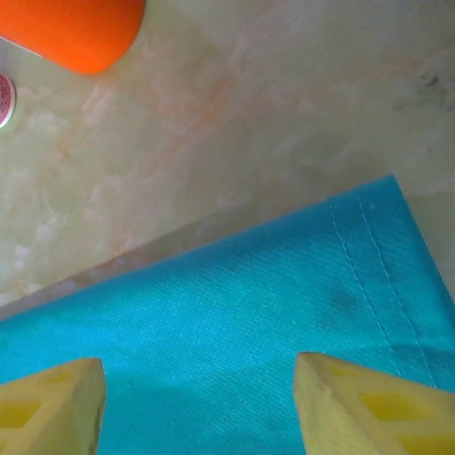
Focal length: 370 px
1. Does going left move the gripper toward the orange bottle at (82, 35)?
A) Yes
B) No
A
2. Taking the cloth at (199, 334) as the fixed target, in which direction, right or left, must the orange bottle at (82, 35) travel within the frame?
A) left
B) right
B
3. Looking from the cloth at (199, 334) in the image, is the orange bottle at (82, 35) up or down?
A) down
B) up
B
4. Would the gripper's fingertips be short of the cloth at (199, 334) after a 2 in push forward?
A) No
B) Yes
A
